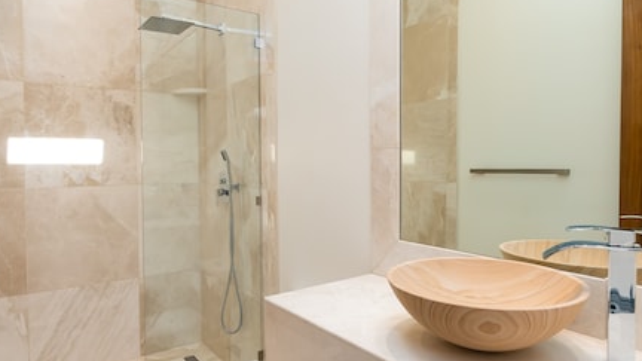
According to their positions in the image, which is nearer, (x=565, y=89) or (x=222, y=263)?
(x=565, y=89)

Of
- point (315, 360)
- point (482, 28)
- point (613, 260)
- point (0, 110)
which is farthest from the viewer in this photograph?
point (0, 110)

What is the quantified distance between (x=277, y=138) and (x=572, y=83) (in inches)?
42.5

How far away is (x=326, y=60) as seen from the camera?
1576 millimetres

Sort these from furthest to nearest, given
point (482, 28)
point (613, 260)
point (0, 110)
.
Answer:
1. point (0, 110)
2. point (482, 28)
3. point (613, 260)

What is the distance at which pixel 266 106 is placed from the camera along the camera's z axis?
1.86 meters

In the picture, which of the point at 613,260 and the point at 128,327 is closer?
the point at 613,260

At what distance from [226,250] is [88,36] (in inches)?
59.3

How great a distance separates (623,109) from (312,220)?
3.50ft

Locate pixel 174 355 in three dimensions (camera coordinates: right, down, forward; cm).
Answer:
(-76, 91, 212)

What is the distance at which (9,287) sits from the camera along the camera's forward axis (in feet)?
7.21

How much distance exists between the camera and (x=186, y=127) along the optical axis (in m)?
2.02

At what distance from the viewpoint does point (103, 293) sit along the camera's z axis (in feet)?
8.02

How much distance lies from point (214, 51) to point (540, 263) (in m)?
1.64

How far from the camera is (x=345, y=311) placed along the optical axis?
1076 mm

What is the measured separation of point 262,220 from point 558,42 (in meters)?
1.36

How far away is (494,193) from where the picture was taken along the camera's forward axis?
120 centimetres

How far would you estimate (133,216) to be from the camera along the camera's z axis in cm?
253

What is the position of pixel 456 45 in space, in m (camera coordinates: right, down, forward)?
(0.42, -0.42, 1.27)

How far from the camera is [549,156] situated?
108 cm

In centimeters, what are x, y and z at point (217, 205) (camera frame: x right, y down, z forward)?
(-54, 13, 212)

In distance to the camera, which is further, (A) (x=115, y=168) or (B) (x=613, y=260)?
(A) (x=115, y=168)

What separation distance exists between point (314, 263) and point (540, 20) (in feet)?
3.65
